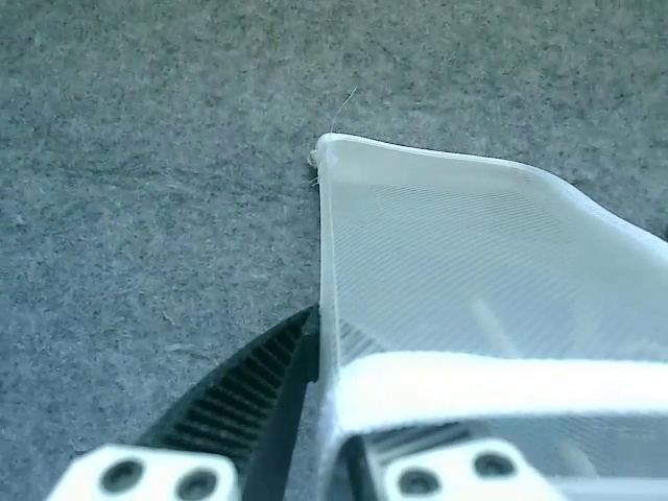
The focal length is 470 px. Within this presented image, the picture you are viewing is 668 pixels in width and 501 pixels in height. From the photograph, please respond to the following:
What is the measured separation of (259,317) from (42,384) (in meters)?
0.123

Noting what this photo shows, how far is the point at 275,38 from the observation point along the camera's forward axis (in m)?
0.289

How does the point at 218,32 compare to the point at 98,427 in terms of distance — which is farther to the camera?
the point at 218,32

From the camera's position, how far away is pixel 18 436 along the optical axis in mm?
256

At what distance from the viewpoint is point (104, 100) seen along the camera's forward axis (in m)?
0.283

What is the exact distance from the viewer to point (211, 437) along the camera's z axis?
0.086 m

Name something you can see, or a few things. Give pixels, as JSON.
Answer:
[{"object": "white mesh pouch", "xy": [470, 271]}]

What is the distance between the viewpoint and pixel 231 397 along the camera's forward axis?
97mm

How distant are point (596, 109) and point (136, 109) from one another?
0.903ft

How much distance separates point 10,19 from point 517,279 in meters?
0.338

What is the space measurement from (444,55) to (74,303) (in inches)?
10.25

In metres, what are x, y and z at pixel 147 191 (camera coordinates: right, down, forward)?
(-0.109, -0.034, 0.275)

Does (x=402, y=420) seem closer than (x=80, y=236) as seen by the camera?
Yes

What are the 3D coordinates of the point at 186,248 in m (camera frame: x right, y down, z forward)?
(-0.085, 0.000, 0.270)

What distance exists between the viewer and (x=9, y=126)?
0.280m

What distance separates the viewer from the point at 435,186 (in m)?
0.262

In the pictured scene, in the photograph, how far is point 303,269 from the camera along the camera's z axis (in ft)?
0.882

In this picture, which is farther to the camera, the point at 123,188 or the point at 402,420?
the point at 123,188
